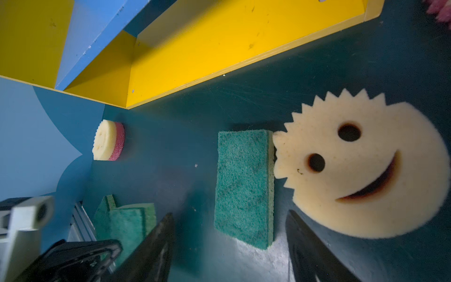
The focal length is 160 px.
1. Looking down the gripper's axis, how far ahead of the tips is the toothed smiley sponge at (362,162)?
I'd say 28 mm.
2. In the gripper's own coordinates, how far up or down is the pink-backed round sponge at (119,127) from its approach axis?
Move 102 mm down.
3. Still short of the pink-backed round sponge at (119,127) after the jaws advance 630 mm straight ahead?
no
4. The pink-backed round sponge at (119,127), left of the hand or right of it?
Easy: left.
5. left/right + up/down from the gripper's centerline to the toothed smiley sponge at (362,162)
You'd go 98 mm right and 16 mm up.
